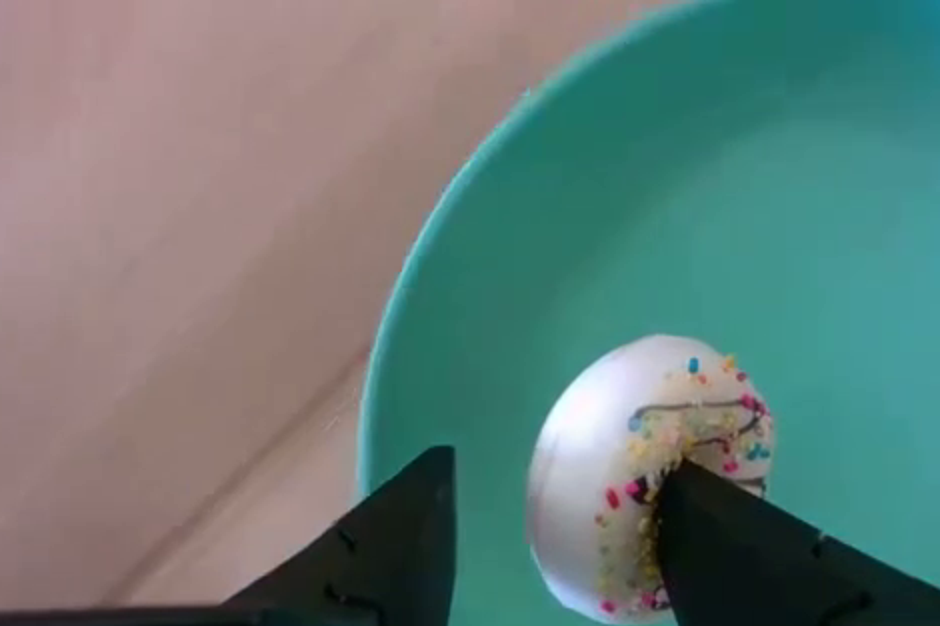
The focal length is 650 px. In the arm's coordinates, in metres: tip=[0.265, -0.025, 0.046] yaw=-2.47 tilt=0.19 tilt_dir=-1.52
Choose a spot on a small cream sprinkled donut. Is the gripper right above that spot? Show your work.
Small cream sprinkled donut: at (665, 407)
Where the gripper would land: (563, 477)
Error right in the image ≈ 0.013 m
Error up in the image ≈ 0.014 m
Image right, in the arm's axes = (cos(yaw), sin(yaw)) = (cos(-2.47), sin(-2.47)) = (-0.783, -0.622)
Image up, in the arm's axes = (-sin(yaw), cos(yaw)) = (0.622, -0.783)
Move = error right * image right + error up * image up = 0.013 * (-0.783, -0.622) + 0.014 * (0.622, -0.783) = (-0.001, -0.019) m
Target = tip + move = (0.265, -0.025) + (-0.001, -0.019) = (0.264, -0.044) m
Distance to move = sqrt((-0.001)^2 + (-0.019)^2) = 0.019 m
Lined up (within 0.02 m)? 0.019 < 0.02, so yes
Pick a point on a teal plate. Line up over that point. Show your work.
Teal plate: at (815, 183)
Where the gripper would land: (563, 477)
Error right in the image ≈ 0.060 m
Error up in the image ≈ 0.051 m
Image right, in the arm's axes = (cos(yaw), sin(yaw)) = (cos(-2.47), sin(-2.47)) = (-0.783, -0.622)
Image up, in the arm's axes = (-sin(yaw), cos(yaw)) = (0.622, -0.783)
Move = error right * image right + error up * image up = 0.060 * (-0.783, -0.622) + 0.051 * (0.622, -0.783) = (-0.015, -0.077) m
Target = tip + move = (0.265, -0.025) + (-0.015, -0.077) = (0.250, -0.102) m
Distance to move = sqrt((-0.015)^2 + (-0.077)^2) = 0.078 m
Lined up to begin with (within 0.02 m)? 0.078 >= 0.02, so no
